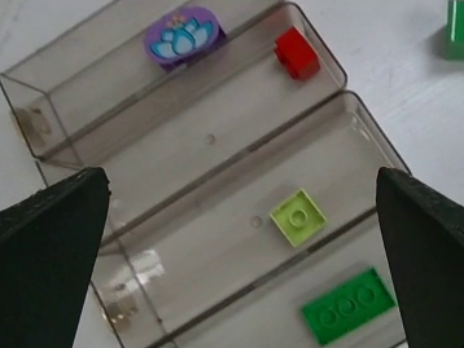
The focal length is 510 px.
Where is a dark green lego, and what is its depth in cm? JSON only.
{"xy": [333, 316], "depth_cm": 36.7}
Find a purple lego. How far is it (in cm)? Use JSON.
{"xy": [185, 31], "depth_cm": 40.5}
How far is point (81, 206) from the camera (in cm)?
13.0
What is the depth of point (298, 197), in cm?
37.9
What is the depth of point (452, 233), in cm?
9.1
